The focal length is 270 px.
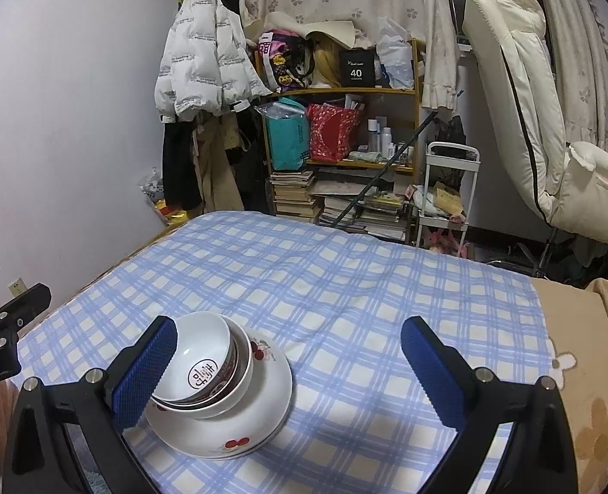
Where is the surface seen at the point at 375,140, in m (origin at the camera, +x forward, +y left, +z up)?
(1.093, -0.322, 0.472)

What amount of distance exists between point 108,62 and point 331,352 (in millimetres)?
1527

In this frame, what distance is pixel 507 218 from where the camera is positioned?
1124 millimetres

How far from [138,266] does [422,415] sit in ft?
1.997

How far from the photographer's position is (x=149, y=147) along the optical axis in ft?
3.836

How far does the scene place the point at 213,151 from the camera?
1.169 m

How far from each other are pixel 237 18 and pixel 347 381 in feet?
4.671

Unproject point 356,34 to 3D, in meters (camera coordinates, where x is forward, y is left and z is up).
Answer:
(0.972, -0.272, 1.024)

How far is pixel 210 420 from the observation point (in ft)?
0.824

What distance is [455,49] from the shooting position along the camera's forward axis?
2.274 ft

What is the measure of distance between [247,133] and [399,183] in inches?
31.16

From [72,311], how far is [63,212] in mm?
804

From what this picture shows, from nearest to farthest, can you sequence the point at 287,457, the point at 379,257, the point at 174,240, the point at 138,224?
the point at 287,457 < the point at 379,257 < the point at 174,240 < the point at 138,224

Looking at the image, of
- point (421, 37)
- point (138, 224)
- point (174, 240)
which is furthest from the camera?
point (138, 224)

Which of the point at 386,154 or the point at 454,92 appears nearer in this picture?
the point at 454,92

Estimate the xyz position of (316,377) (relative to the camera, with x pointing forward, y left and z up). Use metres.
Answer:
(0.308, -0.017, -0.163)

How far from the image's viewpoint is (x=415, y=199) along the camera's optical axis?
0.952 meters

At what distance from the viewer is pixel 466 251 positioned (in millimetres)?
1167

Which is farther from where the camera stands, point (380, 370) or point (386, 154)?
point (386, 154)

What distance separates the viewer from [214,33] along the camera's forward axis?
78.7 centimetres

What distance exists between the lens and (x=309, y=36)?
852 mm

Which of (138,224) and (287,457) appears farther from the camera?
(138,224)

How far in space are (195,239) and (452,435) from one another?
0.627 meters
